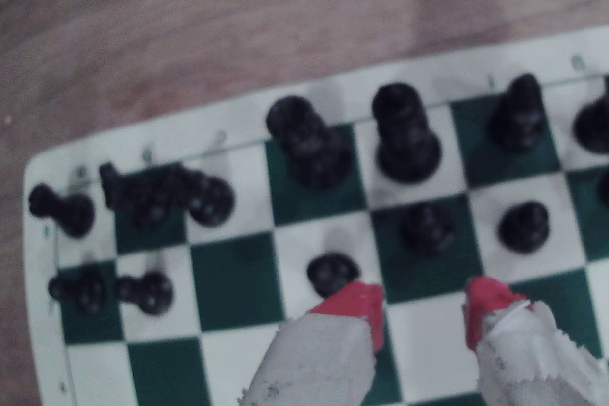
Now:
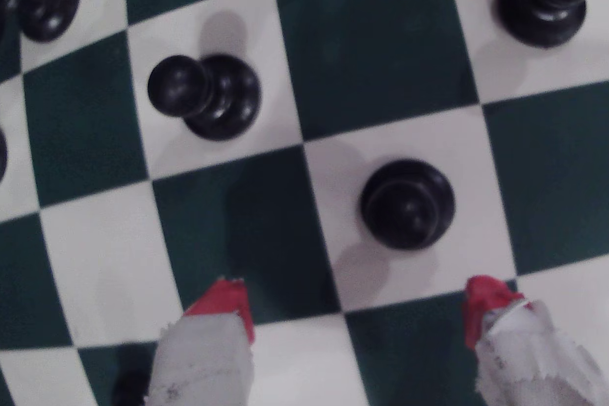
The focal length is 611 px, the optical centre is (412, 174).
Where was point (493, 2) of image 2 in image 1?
[497, 228]
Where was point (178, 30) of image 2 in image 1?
[309, 234]
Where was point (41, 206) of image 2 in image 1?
[202, 331]
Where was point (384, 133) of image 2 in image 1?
[433, 303]
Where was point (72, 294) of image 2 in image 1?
[221, 389]
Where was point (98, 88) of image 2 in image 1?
[252, 263]
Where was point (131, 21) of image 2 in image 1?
[277, 224]
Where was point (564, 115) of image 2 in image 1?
[536, 292]
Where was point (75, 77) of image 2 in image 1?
[234, 254]
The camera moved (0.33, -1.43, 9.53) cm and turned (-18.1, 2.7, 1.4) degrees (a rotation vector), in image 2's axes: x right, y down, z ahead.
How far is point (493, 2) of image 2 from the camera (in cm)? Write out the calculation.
Match in image 1: (497, 228)
Lens distortion: too large to triangulate
Estimated depth ≈ 12.2 cm
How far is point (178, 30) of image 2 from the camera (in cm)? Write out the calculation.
Match in image 1: (309, 234)
Lens distortion: too large to triangulate
Estimated depth ≈ 12.5 cm
